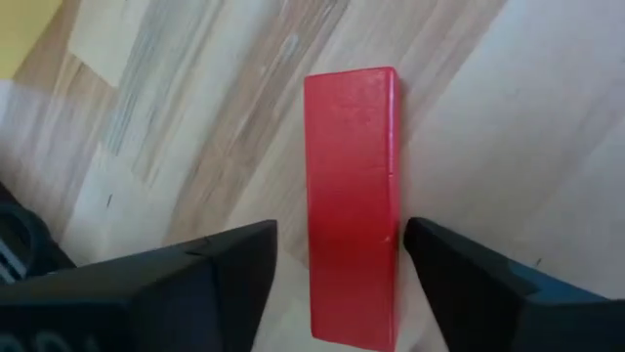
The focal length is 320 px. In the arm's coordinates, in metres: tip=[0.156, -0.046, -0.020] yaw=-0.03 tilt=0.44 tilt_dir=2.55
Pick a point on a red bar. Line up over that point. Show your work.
Red bar: pixel (353, 204)
Spot straight below the gripper: (344, 234)
Error right in the picture ≈ 0.007 m
Error up in the picture ≈ 0.014 m
Picture right, in the arm's axes = (cos(yaw), sin(yaw)) = (cos(-0.03), sin(-0.03)) = (1.000, -0.030)
Picture up, in the arm's axes = (-sin(yaw), cos(yaw)) = (0.030, 1.000)
Move = error right × picture right + error up × picture up = 0.007 × (1.000, -0.030) + 0.014 × (0.030, 1.000) = (0.007, 0.014) m
Goal = tip + move = (0.156, -0.046) + (0.007, 0.014) = (0.163, -0.032) m
Length of the move = √(0.007² + 0.014²) = 0.016 m
Lined up before the move (within 0.02 m)? 0.016 < 0.02, so yes
